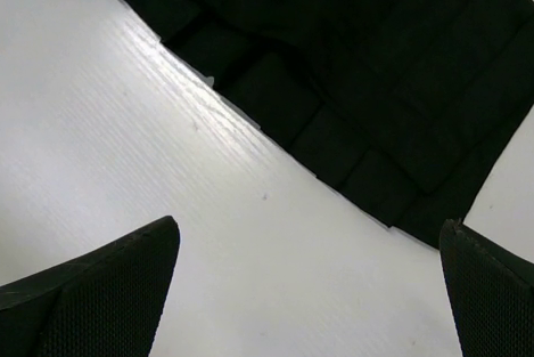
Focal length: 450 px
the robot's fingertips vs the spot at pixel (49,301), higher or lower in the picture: higher
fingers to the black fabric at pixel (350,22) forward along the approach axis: 23.6 cm
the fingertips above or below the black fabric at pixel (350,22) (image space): below
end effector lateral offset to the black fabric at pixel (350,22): right 2.4 cm
